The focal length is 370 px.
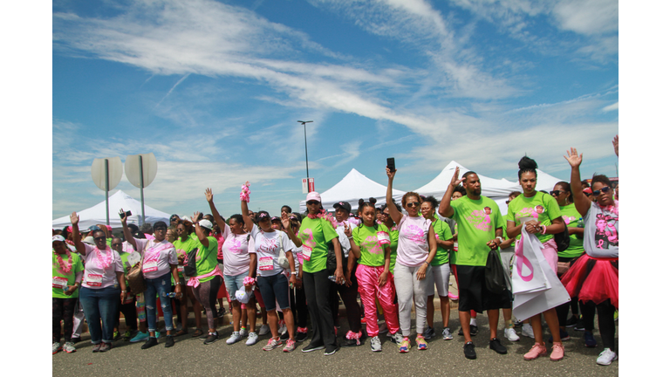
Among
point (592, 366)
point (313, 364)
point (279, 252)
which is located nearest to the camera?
point (592, 366)

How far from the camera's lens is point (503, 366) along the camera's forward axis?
380 centimetres

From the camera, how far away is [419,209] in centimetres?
467

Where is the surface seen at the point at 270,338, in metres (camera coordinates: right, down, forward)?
(-0.97, 2.24, 5.55)

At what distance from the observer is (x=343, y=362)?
14.1ft

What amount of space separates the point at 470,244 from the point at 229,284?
3.53 meters

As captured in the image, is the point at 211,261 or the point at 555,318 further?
the point at 211,261

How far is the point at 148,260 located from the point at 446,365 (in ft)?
14.4

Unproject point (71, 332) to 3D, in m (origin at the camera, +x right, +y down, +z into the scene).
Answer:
(-4.03, 2.19, 5.67)

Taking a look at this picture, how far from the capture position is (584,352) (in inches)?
158

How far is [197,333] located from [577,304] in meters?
5.58

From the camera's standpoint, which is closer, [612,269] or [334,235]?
[612,269]

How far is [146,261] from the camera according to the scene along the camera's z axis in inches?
220

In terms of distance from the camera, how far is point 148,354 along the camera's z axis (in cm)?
514

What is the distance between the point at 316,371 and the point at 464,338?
182cm

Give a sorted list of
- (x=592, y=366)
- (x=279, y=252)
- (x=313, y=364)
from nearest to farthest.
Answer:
1. (x=592, y=366)
2. (x=313, y=364)
3. (x=279, y=252)

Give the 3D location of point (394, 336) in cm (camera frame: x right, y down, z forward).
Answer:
(78, 193, 483)

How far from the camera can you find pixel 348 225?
5.18 metres

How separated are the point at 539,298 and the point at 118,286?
5.77 m

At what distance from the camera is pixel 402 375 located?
381cm

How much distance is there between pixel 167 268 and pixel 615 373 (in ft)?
18.5

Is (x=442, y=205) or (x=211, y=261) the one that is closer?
(x=442, y=205)

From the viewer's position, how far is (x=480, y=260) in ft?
13.8
